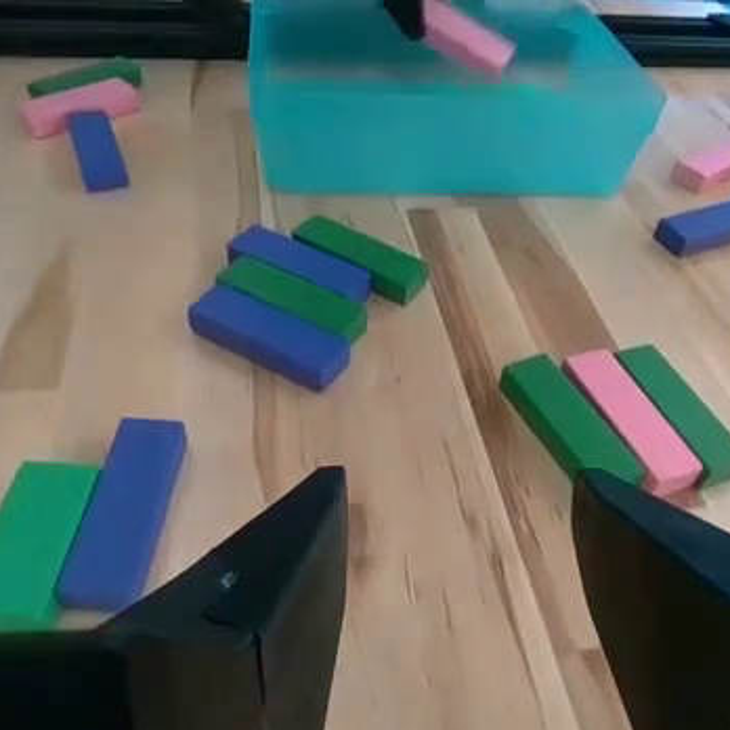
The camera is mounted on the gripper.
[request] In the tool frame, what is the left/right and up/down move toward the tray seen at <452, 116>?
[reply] right: 11 mm, up: 59 mm
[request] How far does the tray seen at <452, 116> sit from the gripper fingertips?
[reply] 332 mm
